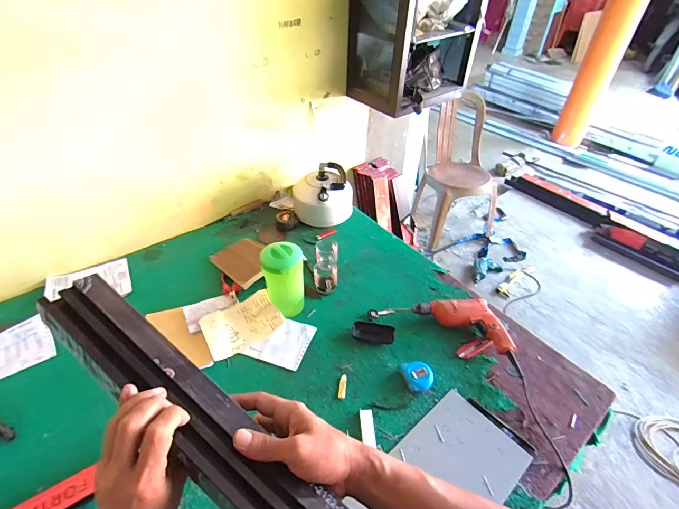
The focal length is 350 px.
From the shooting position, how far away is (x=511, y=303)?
195.2 cm

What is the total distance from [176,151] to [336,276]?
25.78 inches

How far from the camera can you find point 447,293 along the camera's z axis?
107.4cm

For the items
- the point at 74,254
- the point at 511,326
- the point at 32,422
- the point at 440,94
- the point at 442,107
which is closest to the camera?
the point at 32,422

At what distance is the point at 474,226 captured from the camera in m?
2.491

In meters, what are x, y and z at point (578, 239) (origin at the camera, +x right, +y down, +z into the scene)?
(1.620, -0.102, 2.392)

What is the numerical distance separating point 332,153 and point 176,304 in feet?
2.803

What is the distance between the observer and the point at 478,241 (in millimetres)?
2303

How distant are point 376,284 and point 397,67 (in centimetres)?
70.3

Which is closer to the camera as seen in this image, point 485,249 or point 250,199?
point 250,199

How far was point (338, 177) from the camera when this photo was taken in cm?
128.5

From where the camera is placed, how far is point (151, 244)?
123.1 centimetres

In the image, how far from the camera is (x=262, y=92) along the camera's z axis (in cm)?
117.7

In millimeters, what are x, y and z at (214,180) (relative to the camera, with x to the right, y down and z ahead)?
(-439, -258, 1236)

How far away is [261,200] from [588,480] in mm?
1626

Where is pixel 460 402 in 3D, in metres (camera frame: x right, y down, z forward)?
(0.280, 0.343, 0.818)

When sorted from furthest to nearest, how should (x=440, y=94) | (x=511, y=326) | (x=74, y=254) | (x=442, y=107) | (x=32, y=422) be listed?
(x=442, y=107) → (x=440, y=94) → (x=74, y=254) → (x=511, y=326) → (x=32, y=422)

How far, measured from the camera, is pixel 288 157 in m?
1.378

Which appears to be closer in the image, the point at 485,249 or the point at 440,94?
the point at 440,94

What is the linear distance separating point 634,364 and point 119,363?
85.12 inches

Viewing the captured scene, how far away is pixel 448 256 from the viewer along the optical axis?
7.212 ft

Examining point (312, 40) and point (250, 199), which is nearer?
point (312, 40)

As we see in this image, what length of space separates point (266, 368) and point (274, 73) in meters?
0.930
